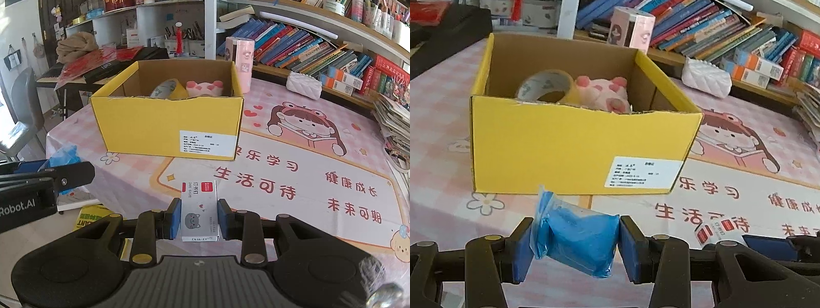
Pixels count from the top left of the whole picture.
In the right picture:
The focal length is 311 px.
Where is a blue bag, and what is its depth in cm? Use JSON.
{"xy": [579, 243], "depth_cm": 12.6}
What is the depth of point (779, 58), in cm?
75.4
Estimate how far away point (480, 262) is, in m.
0.082
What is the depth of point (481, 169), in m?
0.306
